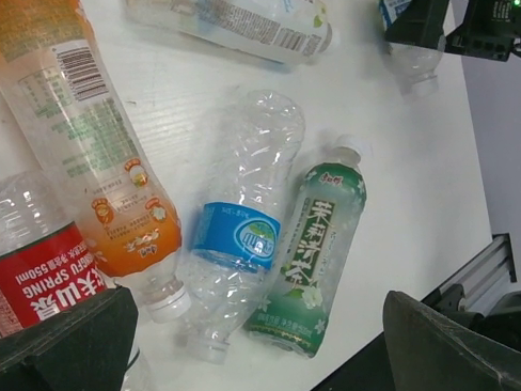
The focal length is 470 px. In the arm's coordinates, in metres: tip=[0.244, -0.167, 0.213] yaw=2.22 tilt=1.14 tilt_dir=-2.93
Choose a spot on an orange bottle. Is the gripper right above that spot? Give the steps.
Orange bottle: pixel (25, 20)
Where the gripper would land: (49, 290)
Offset right in the image ≈ -0.038 m
Offset up in the image ≈ 0.144 m
Image right, in the arm's axes = (cos(yaw), sin(yaw)) = (cos(2.22), sin(2.22)) = (-0.605, 0.797)
Image up, in the arm's axes = (-sin(yaw), cos(yaw)) = (-0.797, -0.605)
Move = offset right * image right + offset up * image up = -0.038 * (-0.605, 0.797) + 0.144 * (-0.797, -0.605) = (-0.092, -0.117) m
Target = tip + move = (0.244, -0.167) + (-0.092, -0.117) = (0.152, -0.284) m
Distance to move = sqrt((-0.092)^2 + (-0.117)^2) = 0.149 m
Lined up (within 0.02 m)? 0.149 >= 0.02, so no
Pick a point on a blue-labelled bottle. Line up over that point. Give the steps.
Blue-labelled bottle: pixel (238, 227)
Where the gripper would land: (49, 290)
Offset right in the image ≈ 0.116 m
Offset up in the image ≈ 0.047 m
Image right, in the arm's axes = (cos(yaw), sin(yaw)) = (cos(2.22), sin(2.22)) = (-0.605, 0.797)
Image up, in the arm's axes = (-sin(yaw), cos(yaw)) = (-0.797, -0.605)
Move = offset right * image right + offset up * image up = 0.116 * (-0.605, 0.797) + 0.047 * (-0.797, -0.605) = (-0.108, 0.064) m
Target = tip + move = (0.244, -0.167) + (-0.108, 0.064) = (0.136, -0.103) m
Distance to move = sqrt((-0.108)^2 + 0.064^2) = 0.126 m
Lined up before moving (within 0.02 m)? 0.126 >= 0.02, so no
